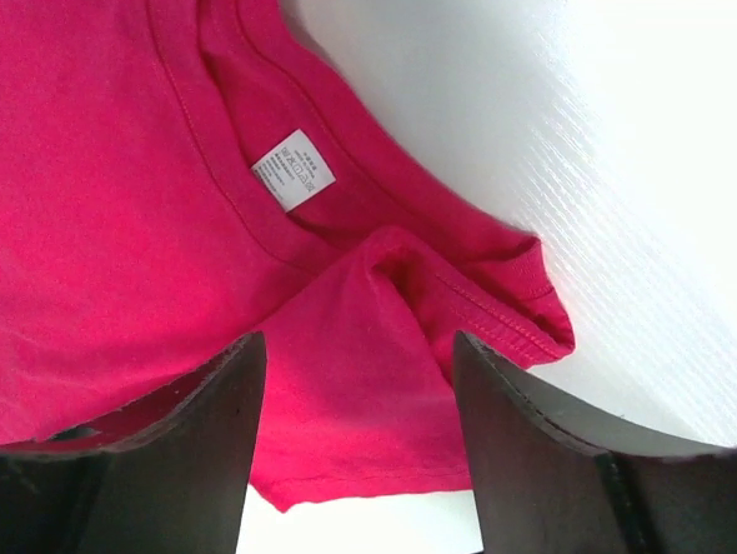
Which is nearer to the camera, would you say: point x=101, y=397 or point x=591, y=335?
point x=591, y=335
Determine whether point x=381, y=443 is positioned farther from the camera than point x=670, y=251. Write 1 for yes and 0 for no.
1
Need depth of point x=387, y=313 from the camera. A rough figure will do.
approx. 0.19 m
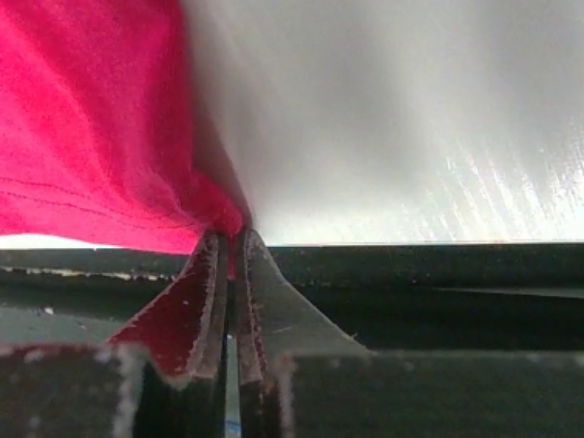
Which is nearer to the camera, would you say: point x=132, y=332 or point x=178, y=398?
point x=178, y=398
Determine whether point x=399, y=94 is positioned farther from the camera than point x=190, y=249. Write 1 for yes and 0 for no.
0
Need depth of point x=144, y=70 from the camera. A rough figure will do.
approx. 0.12 m
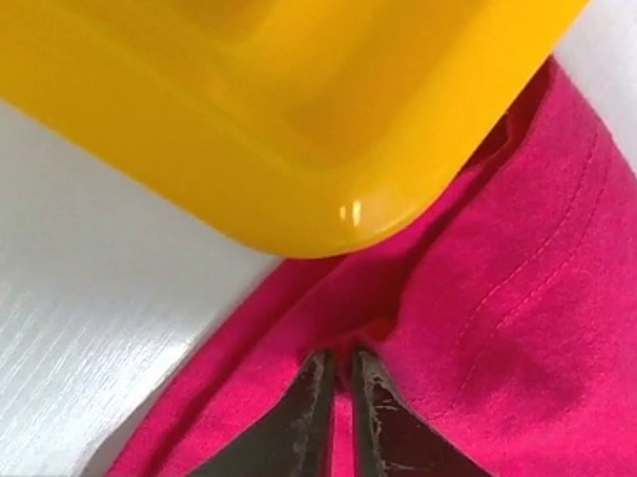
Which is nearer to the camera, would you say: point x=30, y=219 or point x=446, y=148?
point x=446, y=148
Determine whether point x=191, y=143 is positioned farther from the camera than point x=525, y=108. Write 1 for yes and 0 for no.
0
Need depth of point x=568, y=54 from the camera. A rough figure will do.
approx. 0.15 m
